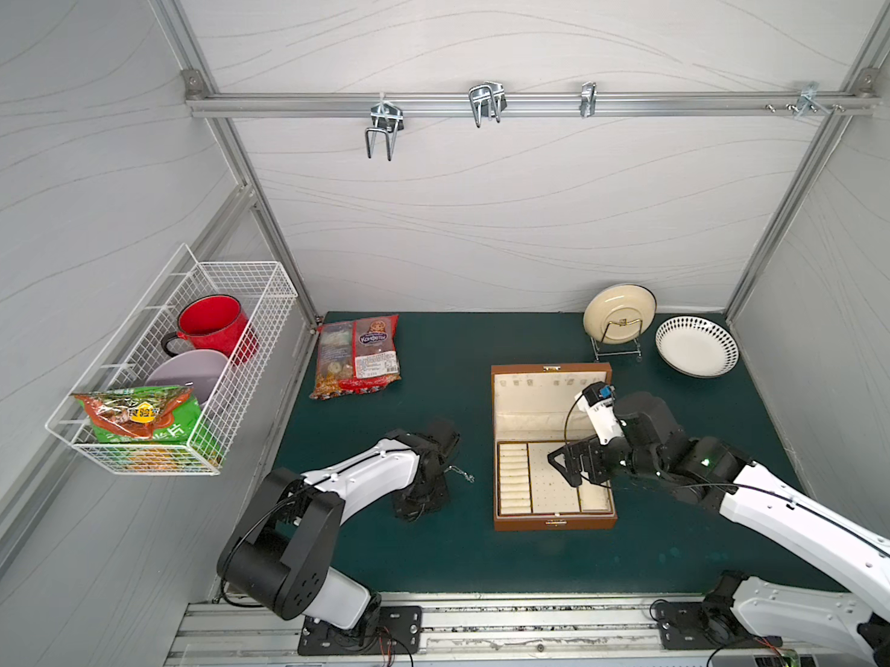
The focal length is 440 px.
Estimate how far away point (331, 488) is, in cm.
48.9
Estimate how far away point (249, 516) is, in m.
0.462
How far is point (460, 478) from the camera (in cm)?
93.3
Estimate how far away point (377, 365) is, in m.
1.075
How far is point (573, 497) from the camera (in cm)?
84.2
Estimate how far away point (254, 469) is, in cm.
99.7
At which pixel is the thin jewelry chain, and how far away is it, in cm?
(471, 479), 93.0 cm
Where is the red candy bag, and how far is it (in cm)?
(356, 355), 108.1 cm
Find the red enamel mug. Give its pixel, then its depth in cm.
(216, 321), 66.6 cm
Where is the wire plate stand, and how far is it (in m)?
(636, 353), 1.121 m
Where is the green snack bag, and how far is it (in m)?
(163, 414), 0.542 m
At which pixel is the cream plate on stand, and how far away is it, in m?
(617, 314), 1.030 m
